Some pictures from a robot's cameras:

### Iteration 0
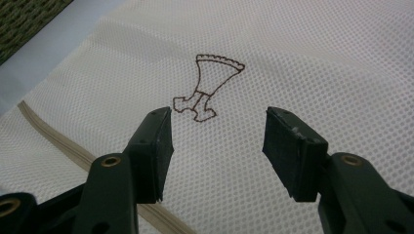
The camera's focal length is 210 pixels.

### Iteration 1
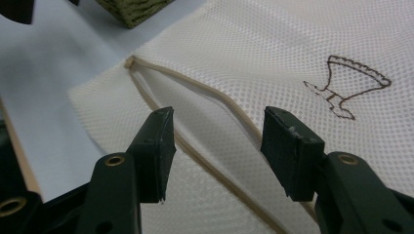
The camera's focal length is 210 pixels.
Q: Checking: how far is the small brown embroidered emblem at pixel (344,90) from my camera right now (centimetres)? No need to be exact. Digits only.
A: 18
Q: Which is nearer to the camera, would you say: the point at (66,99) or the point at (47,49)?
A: point at (66,99)
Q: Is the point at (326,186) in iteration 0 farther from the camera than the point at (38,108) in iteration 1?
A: No.
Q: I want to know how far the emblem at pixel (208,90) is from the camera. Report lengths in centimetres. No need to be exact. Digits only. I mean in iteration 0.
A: 20
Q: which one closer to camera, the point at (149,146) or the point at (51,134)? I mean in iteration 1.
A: point at (149,146)
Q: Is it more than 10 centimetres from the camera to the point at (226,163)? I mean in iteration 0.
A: Yes.
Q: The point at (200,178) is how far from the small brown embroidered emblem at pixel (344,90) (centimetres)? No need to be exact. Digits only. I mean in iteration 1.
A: 14
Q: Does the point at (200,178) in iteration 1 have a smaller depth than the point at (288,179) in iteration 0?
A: No.
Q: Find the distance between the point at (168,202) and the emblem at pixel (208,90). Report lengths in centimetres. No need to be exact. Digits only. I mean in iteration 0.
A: 10
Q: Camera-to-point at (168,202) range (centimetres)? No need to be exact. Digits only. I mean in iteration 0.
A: 16
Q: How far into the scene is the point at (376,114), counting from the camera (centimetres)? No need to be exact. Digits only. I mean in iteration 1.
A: 17
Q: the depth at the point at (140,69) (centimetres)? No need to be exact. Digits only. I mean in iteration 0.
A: 24
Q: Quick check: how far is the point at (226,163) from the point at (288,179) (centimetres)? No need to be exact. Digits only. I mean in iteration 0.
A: 9
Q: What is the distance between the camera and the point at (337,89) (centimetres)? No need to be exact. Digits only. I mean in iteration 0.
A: 18
